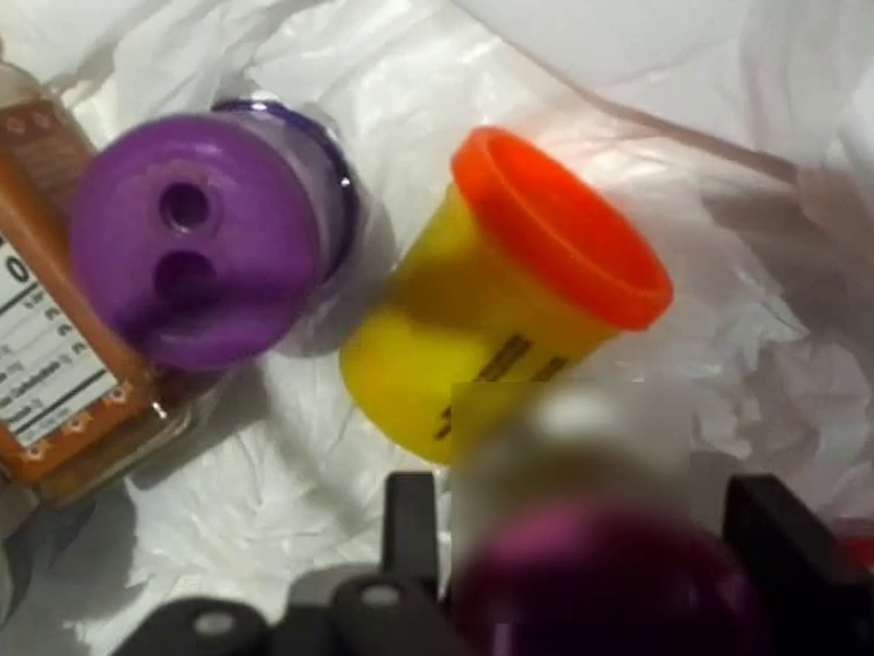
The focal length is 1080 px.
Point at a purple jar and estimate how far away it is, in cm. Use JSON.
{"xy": [217, 195], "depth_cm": 18.6}
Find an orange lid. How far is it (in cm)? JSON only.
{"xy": [551, 220], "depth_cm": 19.7}
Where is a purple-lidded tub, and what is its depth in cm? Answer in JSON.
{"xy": [603, 600], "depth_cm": 14.7}
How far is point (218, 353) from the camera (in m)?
0.197
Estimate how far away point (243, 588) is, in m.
0.276
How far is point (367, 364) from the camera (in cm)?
22.1
